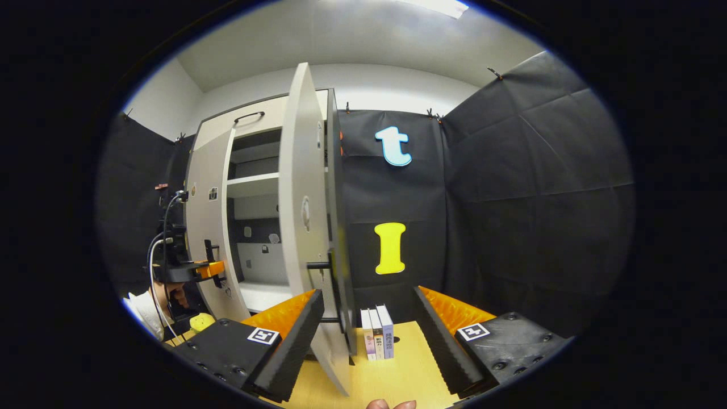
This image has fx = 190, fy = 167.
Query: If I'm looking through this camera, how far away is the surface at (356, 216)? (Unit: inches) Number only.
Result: 36.4
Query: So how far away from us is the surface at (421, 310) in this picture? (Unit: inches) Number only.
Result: 4.4
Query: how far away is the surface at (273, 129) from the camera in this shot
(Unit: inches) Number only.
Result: 16.9
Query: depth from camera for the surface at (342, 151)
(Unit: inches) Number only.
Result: 36.5
